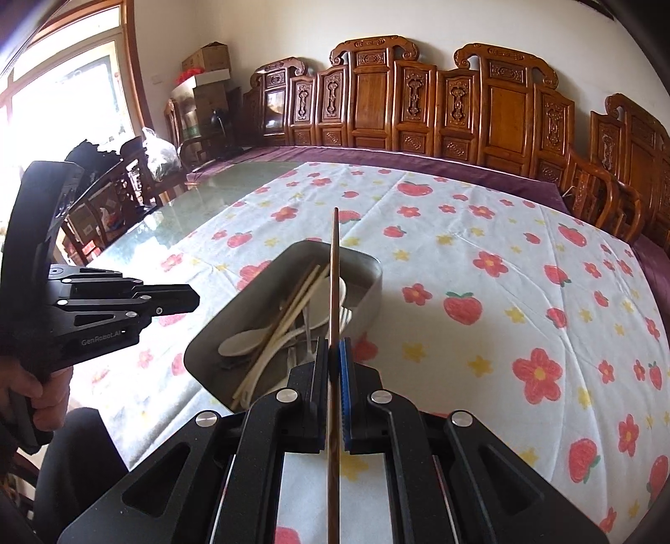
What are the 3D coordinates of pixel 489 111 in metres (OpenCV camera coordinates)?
(0.711, -0.780, 0.824)

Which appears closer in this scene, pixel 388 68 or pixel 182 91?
pixel 388 68

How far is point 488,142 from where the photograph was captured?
90.0cm

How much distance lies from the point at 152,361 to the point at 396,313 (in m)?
0.315

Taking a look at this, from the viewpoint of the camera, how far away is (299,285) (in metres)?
0.302

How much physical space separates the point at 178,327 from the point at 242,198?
402mm

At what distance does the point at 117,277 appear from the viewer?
0.156 meters

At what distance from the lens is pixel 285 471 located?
0.172 metres

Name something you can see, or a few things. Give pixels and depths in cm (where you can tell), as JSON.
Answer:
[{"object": "long brown chopstick", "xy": [333, 285]}, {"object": "tray", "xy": [368, 271], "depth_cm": 29.0}]

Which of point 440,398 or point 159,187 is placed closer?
point 440,398

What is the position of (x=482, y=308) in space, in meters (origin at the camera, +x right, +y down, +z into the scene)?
(0.180, 0.031, 0.274)

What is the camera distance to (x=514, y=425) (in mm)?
167

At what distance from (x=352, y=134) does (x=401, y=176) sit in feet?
2.848

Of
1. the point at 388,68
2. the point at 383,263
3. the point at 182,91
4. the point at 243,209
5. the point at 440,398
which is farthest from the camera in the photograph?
the point at 182,91

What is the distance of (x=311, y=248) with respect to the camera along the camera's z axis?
31.8 cm

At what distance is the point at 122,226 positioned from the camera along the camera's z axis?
91.8 cm

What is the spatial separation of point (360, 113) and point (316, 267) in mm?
1253

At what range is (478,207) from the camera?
1.484 ft
